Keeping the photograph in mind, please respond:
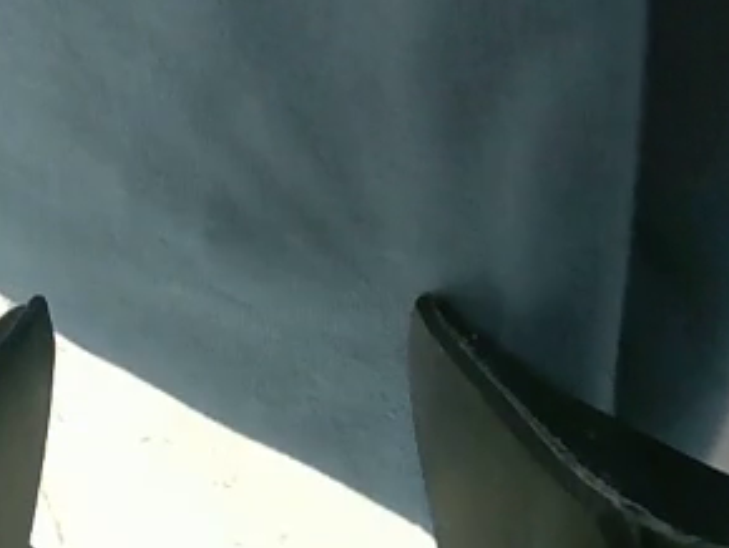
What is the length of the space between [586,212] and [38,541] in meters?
0.301

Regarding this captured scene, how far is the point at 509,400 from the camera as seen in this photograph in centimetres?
10.8

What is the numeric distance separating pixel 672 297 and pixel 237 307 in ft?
0.250

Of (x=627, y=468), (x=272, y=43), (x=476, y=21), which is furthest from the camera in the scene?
(x=272, y=43)

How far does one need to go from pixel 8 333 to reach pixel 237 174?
1.82 inches

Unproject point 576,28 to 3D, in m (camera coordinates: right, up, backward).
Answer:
(0.024, 0.028, -0.111)

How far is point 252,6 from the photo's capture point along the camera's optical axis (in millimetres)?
136

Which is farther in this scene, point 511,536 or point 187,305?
point 187,305

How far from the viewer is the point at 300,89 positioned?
139 millimetres

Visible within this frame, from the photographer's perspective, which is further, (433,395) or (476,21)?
(433,395)

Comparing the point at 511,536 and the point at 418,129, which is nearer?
the point at 511,536

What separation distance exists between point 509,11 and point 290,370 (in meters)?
0.084

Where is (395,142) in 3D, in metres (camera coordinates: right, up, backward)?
(0.004, 0.018, -0.135)

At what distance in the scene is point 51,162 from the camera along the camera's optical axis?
0.184 metres

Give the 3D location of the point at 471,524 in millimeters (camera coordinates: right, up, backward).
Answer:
(12, -29, -120)

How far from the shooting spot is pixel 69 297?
208mm

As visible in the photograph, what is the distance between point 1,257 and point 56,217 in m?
0.033

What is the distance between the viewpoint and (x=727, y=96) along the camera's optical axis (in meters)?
0.113

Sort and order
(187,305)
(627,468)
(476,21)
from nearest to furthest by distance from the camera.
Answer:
(627,468)
(476,21)
(187,305)

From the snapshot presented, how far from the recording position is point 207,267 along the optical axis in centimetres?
17.4

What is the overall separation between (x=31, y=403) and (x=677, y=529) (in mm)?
86

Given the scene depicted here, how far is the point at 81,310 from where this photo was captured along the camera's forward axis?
209 millimetres

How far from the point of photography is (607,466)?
9.1 cm
